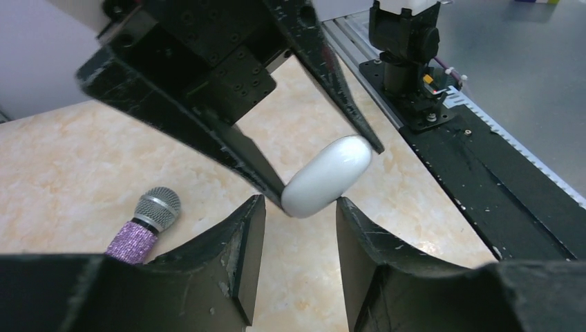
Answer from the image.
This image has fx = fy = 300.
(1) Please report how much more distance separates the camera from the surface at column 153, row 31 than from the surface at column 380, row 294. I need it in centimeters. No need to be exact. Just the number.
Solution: 5
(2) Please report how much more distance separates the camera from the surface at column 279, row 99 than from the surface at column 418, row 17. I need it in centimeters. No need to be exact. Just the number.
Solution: 17
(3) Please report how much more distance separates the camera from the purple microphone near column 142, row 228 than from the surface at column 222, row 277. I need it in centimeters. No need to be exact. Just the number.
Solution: 26
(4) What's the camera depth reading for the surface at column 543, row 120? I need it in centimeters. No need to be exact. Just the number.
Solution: 42
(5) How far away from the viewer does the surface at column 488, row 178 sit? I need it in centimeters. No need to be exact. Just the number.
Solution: 37
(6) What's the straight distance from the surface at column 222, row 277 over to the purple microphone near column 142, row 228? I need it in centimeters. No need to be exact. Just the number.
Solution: 31
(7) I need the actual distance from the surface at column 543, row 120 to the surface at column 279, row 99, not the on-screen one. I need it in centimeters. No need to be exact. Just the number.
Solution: 40
